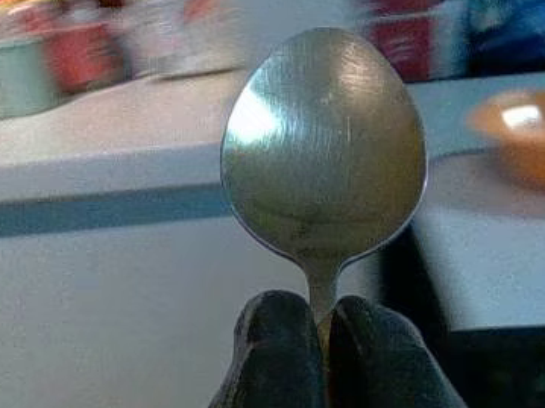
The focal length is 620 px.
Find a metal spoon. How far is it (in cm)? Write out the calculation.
Pixel: (324, 146)
Edges: (257, 70), (390, 237)
Apparent size = sqrt((390 - 257)^2 + (237 - 70)^2) = 213 px
Physical size: about 4.4 cm
Distance = focal length * physical size / apparent size = 620 * 4.4 / 213 = 12.8 cm
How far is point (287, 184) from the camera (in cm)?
12.3
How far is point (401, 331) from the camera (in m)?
0.084
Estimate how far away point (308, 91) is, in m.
0.126
